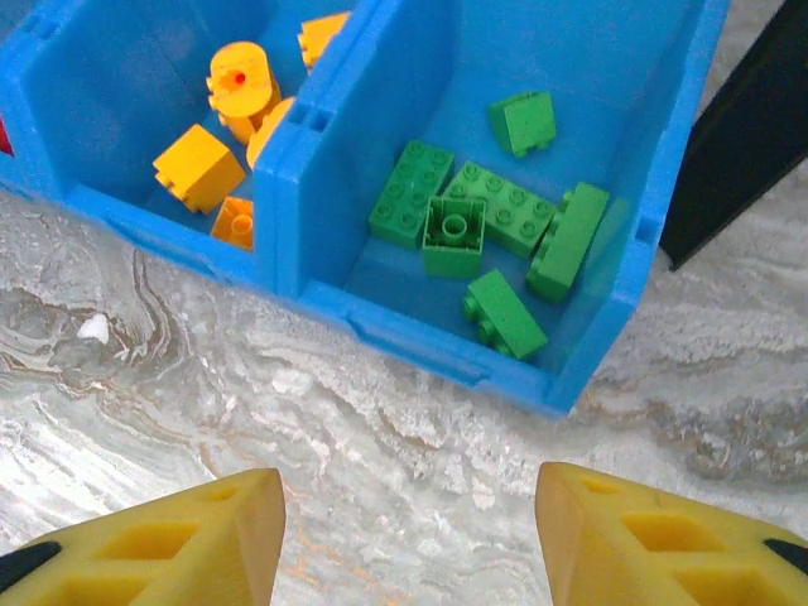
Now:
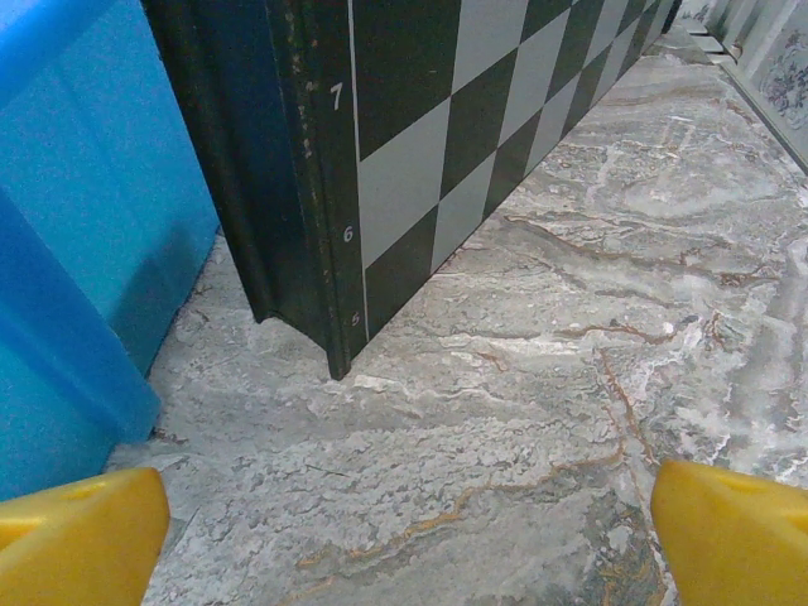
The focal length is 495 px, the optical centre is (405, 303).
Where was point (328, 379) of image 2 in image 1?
[667, 270]
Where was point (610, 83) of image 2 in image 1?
out of view
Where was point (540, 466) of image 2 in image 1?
[789, 344]
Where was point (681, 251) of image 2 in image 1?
out of view
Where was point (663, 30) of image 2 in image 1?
out of view
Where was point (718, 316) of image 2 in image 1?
out of view
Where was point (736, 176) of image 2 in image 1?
out of view
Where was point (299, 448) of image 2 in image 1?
[651, 305]
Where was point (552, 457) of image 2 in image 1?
[797, 341]
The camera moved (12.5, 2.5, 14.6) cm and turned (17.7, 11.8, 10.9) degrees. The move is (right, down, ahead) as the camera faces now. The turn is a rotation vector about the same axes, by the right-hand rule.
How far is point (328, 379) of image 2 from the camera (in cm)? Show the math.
In image 1: (667, 270)
Lens distortion: small
Without the rotation = (667, 270) rotated by (-17.7, -11.8, -10.9) degrees = (554, 384)
Disparity in x = 554 − 328 = 226 px
Pixels from centre = 554 − 405 = 149 px
Depth = (focal length × move right − pixels from centre × move ahead) / disparity = (495 × 12.5 − 149 × 14.6) / 226 = (6187.5 − 2175.4) / 226 = 4012.1 / 226 = 17.8 cm
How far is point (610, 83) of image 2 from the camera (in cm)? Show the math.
In image 1: out of view, so can't triangulate
Estimated depth ≈ 28.9 cm
